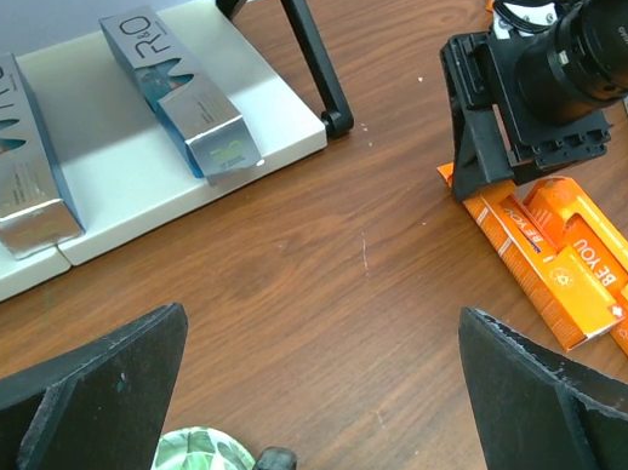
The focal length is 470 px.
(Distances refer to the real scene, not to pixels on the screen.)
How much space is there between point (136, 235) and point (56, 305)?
0.245ft

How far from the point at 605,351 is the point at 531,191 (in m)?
0.130

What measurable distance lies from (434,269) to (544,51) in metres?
0.170

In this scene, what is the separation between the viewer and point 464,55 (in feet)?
0.988

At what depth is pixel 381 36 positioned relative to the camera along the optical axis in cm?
52.5

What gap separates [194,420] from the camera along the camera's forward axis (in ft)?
1.004

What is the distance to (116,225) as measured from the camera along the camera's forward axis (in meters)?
0.361

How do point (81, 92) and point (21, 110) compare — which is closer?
point (21, 110)

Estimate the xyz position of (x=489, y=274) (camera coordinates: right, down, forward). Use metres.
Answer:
(0.135, 0.030, 0.356)

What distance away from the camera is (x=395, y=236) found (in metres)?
0.379

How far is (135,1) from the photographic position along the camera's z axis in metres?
0.527

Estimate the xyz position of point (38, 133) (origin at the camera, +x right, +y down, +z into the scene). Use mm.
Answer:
(-202, -74, 359)

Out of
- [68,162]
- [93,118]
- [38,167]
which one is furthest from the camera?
[93,118]

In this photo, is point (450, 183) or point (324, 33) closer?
point (450, 183)

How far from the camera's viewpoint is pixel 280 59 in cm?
50.7

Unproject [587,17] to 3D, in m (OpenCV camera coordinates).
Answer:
(0.139, -0.111, 0.230)

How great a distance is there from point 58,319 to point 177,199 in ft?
0.394

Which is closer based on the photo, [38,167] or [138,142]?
[38,167]

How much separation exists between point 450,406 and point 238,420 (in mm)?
138

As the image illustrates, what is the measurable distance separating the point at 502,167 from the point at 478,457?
0.185 m

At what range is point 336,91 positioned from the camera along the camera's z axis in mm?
418

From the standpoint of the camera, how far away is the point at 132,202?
14.61 inches

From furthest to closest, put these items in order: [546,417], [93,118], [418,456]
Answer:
1. [93,118]
2. [418,456]
3. [546,417]
